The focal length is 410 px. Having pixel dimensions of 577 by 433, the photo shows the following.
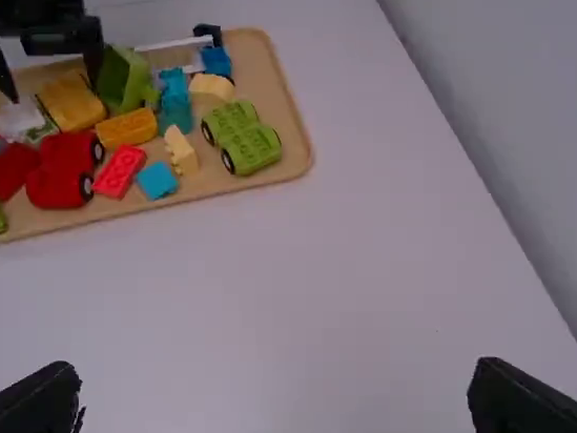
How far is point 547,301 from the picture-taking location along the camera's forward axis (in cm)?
37.1

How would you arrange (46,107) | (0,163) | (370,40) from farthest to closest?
(370,40)
(46,107)
(0,163)

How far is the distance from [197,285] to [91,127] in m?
0.24

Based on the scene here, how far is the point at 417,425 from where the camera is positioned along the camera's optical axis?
315 millimetres

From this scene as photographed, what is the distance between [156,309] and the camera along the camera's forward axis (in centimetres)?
36.7

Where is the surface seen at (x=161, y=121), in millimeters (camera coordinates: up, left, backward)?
(110, 148, -477)

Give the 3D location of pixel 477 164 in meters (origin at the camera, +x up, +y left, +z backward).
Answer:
(0.060, -0.218, -0.483)

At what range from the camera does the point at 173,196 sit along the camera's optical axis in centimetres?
42.7

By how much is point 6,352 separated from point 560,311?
0.50 metres

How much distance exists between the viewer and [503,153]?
439 mm

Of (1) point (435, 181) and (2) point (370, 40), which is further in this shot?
(2) point (370, 40)

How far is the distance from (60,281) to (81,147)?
14.6cm

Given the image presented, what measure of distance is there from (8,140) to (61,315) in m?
0.21

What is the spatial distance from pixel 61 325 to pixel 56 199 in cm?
12.7

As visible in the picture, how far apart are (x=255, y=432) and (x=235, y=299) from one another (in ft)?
0.37

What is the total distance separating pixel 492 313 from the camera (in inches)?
14.35

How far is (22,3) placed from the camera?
35.6cm

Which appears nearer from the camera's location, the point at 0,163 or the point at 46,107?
the point at 0,163

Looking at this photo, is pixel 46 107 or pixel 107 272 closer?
pixel 107 272

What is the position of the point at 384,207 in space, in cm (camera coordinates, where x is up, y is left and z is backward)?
(0.9, -9.7, -42.5)

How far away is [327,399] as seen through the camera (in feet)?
1.07

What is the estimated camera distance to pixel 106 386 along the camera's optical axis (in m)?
0.33

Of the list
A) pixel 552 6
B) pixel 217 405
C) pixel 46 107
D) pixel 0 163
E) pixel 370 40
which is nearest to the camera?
pixel 217 405
